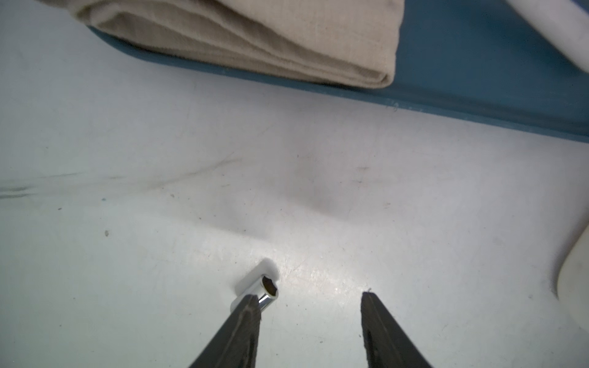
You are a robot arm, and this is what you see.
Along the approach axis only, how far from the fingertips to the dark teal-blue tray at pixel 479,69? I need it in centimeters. 6.5 cm.
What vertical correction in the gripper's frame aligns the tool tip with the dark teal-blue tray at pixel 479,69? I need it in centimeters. Up by 8.9 cm.
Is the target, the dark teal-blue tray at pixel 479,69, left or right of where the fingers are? Right.
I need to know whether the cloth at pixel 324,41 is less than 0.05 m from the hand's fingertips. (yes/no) No.
